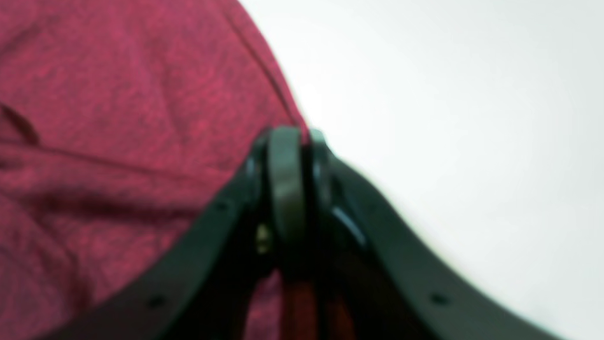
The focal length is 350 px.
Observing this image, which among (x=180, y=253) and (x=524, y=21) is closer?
(x=180, y=253)

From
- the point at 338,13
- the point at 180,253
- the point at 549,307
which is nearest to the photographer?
the point at 180,253

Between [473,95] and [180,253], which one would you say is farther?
[473,95]

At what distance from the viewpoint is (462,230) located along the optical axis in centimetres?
10.4

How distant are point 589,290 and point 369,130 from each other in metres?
0.08

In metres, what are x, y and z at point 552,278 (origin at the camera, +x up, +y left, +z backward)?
(-0.031, -0.070, -0.097)

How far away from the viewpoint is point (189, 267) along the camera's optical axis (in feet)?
0.21

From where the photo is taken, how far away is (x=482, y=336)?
4.9 centimetres

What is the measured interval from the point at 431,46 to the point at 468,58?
0.041 ft

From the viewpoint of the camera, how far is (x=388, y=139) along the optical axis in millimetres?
116

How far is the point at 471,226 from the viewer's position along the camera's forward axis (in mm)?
103

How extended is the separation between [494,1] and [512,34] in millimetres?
15

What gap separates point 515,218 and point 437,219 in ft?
0.07

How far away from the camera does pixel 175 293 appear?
58mm

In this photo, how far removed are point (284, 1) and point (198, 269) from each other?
11.4 cm

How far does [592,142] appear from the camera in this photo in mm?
105

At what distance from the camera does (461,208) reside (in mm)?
105

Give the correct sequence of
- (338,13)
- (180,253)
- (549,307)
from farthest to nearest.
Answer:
(338,13), (549,307), (180,253)

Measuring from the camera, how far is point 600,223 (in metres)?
0.10

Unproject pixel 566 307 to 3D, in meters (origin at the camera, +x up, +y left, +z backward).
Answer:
(-0.038, -0.073, -0.094)

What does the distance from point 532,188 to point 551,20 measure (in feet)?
0.19

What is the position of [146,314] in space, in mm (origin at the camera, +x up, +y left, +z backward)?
(-22, 24, -53)
